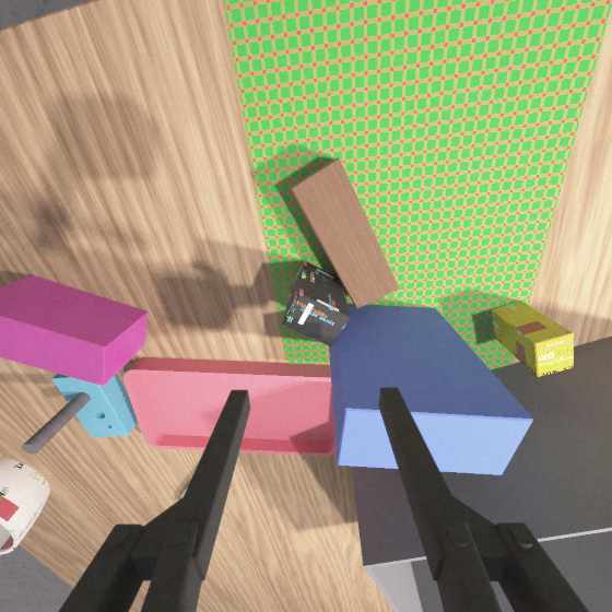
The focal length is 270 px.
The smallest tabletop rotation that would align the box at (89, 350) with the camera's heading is 74 degrees.
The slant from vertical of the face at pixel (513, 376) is 0 degrees.
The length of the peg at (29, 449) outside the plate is 6.0 centimetres.
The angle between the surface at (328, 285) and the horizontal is 90 degrees.
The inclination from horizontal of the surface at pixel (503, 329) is 90 degrees.
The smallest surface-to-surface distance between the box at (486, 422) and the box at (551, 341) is 5.0 centimetres.
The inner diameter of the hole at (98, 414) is 1.4 centimetres.
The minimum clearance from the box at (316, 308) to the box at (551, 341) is 14.1 centimetres.
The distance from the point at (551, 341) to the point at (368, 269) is 14.1 centimetres.
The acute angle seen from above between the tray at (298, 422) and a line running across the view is 1 degree.
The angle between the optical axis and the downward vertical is 26 degrees.
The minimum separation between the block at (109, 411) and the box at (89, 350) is 3.4 centimetres.
